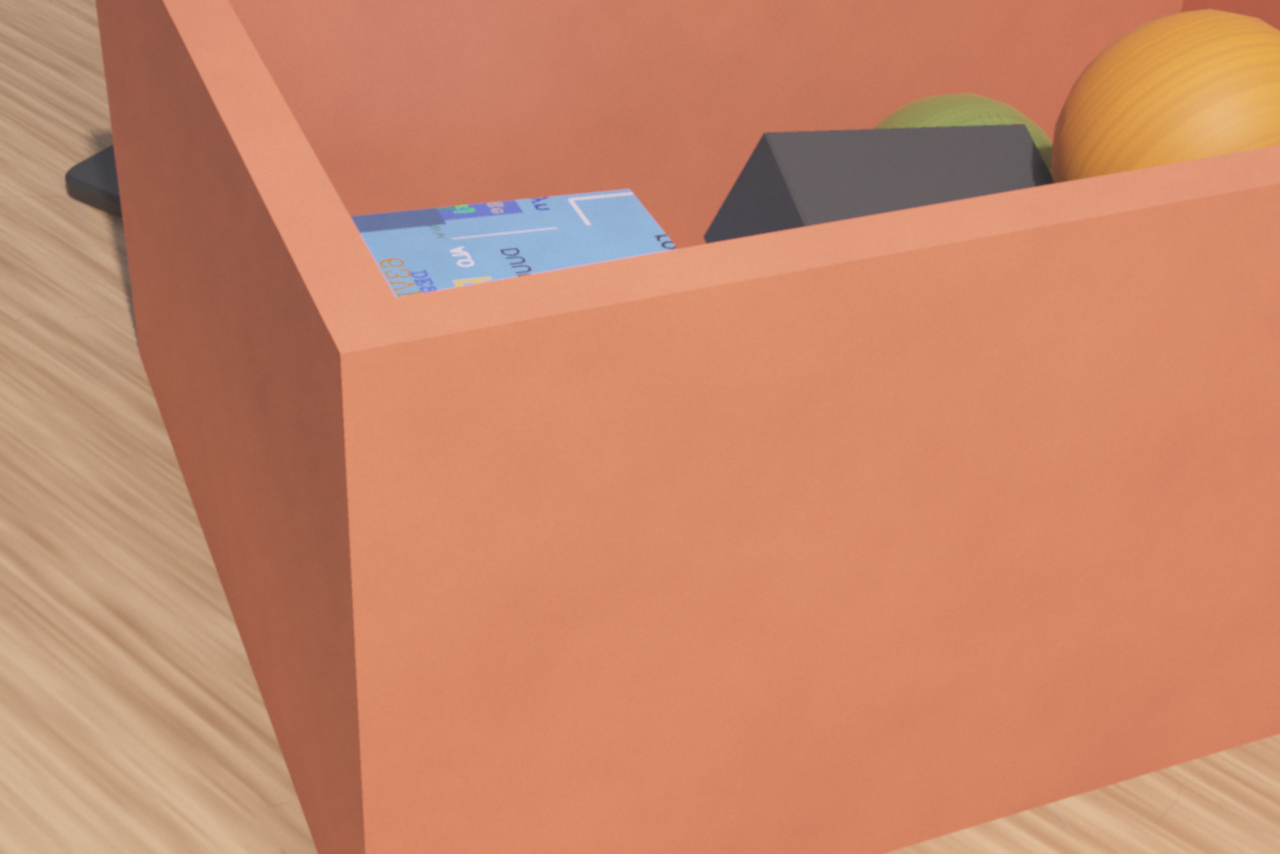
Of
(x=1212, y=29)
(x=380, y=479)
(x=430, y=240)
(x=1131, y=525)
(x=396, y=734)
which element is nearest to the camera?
(x=380, y=479)

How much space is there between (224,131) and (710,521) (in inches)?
4.76

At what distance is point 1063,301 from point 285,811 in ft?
0.719

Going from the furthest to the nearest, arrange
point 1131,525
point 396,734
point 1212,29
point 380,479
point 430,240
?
point 430,240
point 1212,29
point 1131,525
point 396,734
point 380,479

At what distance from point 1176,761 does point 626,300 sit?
23.1 centimetres

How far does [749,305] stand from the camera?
334 millimetres

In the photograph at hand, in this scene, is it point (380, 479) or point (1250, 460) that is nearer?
point (380, 479)

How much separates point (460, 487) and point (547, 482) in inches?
0.65

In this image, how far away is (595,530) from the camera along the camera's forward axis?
351 millimetres

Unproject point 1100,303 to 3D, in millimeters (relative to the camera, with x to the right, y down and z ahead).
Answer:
(90, -24, 369)

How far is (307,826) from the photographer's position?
44.7 centimetres

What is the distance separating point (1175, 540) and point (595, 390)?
0.160 m

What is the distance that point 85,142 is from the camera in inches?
27.80

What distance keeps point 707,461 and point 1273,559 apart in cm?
16.4

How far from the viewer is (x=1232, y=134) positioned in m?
0.469

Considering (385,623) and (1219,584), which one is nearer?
(385,623)

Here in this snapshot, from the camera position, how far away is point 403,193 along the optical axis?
58.4 cm

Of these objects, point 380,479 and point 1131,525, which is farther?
point 1131,525

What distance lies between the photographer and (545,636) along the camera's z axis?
362 millimetres

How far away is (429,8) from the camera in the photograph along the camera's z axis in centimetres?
55.2

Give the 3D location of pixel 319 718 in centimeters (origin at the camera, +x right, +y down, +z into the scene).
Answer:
(-6.7, 6.1, 39.9)

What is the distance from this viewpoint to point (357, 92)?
55.8 cm

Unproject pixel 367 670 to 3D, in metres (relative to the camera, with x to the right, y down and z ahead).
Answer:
(-0.050, 0.045, 0.349)
